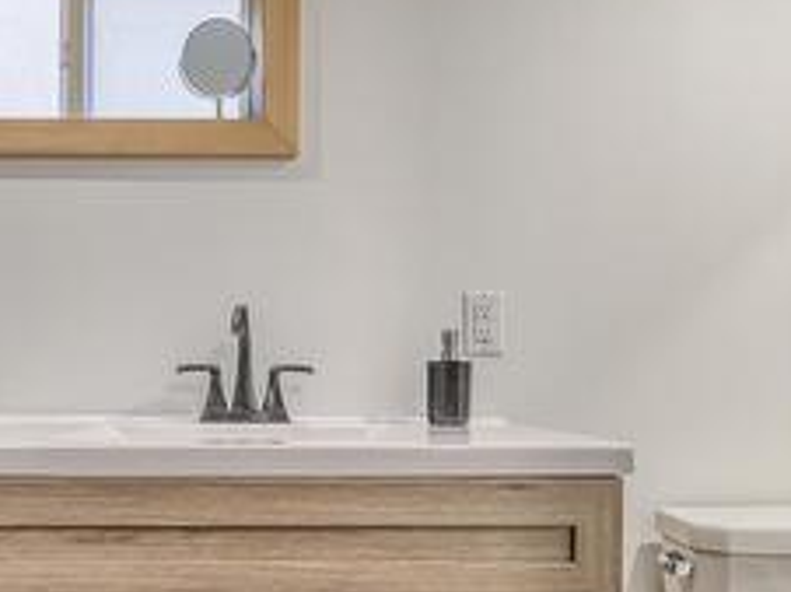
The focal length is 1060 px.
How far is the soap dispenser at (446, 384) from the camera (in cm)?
168.3
